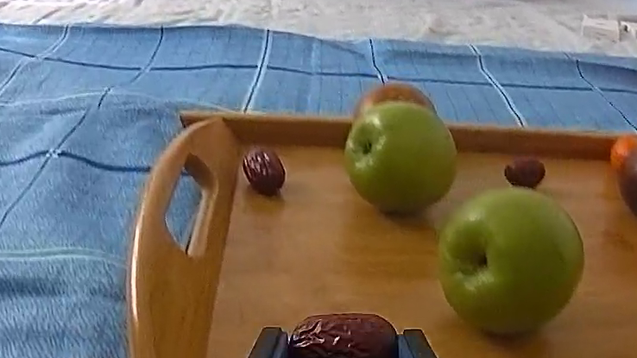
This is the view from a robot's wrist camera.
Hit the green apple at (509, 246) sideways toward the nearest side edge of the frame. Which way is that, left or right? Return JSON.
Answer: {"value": "right"}
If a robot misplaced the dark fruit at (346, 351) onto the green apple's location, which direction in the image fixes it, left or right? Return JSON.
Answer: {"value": "left"}
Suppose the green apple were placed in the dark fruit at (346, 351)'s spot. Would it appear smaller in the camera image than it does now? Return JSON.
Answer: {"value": "no"}
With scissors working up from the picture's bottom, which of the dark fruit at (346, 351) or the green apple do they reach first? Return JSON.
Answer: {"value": "the dark fruit"}
